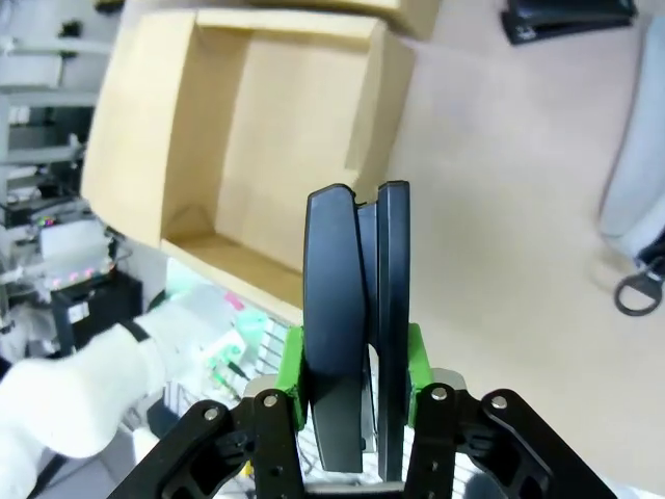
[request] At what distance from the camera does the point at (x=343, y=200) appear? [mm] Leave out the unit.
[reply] 125
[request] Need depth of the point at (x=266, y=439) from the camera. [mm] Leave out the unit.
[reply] 95
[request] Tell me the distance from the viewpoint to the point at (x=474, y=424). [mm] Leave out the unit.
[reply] 102
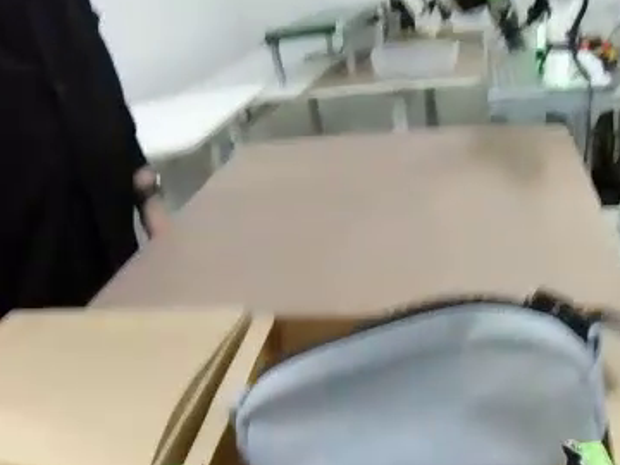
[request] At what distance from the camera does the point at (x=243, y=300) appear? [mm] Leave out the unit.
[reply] 643
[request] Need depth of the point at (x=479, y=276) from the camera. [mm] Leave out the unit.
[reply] 612
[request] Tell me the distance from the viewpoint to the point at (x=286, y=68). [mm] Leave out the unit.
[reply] 2311
